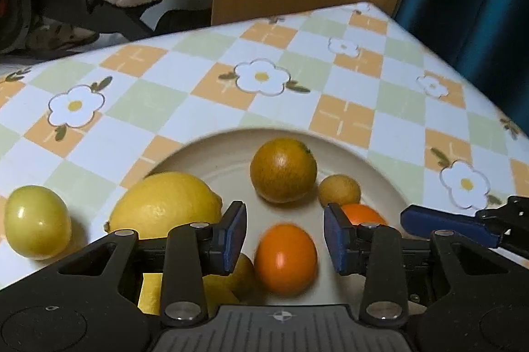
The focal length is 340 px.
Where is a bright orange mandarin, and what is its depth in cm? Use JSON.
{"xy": [285, 259], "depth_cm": 17.1}
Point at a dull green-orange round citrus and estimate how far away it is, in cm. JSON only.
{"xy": [283, 170], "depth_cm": 20.6}
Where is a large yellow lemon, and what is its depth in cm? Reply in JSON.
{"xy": [165, 207], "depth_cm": 15.8}
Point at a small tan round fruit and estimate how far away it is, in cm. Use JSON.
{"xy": [339, 190], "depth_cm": 21.7}
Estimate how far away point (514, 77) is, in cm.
43.1
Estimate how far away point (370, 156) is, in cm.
28.1
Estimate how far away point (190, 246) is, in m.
0.093
